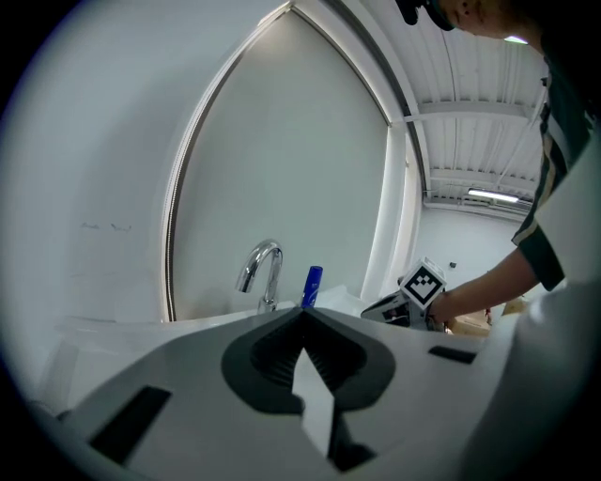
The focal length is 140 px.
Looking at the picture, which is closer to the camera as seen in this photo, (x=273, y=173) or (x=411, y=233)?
(x=273, y=173)

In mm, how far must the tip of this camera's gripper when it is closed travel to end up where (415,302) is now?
234

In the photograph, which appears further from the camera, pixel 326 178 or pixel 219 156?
pixel 326 178

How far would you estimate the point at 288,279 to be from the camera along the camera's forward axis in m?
0.621

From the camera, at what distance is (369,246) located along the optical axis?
1.270m

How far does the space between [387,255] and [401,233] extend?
1.119 metres

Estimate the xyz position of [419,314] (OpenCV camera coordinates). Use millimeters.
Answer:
(224, 141, 207)

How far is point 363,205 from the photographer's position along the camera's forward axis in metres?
1.030

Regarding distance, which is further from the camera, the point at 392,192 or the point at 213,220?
the point at 392,192

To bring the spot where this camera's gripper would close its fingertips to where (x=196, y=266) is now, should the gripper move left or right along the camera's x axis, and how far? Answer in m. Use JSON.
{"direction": "left", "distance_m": 0.317}

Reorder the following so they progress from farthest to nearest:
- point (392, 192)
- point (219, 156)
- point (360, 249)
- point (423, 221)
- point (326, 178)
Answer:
point (423, 221)
point (392, 192)
point (360, 249)
point (326, 178)
point (219, 156)

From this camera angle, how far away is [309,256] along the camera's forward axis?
0.689m

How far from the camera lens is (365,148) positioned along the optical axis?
3.077 ft

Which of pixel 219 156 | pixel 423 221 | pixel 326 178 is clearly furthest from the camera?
pixel 423 221

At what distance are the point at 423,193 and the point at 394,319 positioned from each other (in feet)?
14.873

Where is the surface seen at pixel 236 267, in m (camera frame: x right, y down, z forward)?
(-0.221, 0.088, 0.444)

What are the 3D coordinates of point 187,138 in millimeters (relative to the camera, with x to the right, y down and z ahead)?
(-289, -258, 251)

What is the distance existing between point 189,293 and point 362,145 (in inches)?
51.09

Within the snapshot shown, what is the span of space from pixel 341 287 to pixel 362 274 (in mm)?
697

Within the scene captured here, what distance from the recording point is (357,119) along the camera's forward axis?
80.7cm

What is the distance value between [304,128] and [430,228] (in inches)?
175.64

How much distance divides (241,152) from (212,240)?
289mm

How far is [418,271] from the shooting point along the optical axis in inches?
8.59

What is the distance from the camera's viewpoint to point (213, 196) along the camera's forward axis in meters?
0.359

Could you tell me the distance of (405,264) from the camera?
2.021 m

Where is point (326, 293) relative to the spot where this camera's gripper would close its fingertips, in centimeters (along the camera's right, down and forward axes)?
(9.7, 17.8, 48.4)

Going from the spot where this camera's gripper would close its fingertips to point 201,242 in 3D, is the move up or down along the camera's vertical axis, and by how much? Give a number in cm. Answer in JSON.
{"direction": "up", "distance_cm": 4.8}
